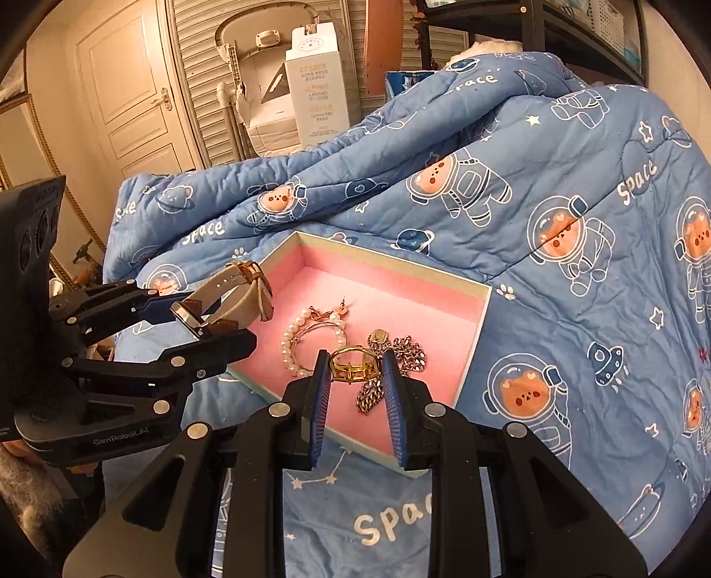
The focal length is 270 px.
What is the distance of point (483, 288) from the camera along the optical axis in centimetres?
20.2

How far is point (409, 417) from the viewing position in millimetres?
78

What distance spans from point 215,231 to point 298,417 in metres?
0.322

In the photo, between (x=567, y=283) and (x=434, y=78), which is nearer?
(x=567, y=283)

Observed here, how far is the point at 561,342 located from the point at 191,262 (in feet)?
1.403

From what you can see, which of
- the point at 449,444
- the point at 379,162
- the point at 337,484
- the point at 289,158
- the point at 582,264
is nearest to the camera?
the point at 449,444

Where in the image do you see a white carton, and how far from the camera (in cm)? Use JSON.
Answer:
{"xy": [318, 80], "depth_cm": 43.3}

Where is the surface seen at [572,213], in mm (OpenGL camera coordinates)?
(210, 71, -195)

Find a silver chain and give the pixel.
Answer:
(407,351)

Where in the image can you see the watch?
(231,295)

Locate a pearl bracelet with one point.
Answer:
[293, 340]

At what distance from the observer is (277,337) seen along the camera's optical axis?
0.246 metres

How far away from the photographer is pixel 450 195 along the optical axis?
0.836 ft

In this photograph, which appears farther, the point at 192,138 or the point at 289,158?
the point at 192,138

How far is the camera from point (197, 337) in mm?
128

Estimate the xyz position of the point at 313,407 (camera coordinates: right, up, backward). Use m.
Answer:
(-0.013, -0.039, -0.081)

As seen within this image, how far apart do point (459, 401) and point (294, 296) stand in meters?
0.187

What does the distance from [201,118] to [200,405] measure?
147.8cm

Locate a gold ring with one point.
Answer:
[353,363]

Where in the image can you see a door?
[133, 89]

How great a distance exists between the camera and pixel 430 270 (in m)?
0.220

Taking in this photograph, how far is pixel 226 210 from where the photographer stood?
34.5cm

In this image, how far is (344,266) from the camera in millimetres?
275
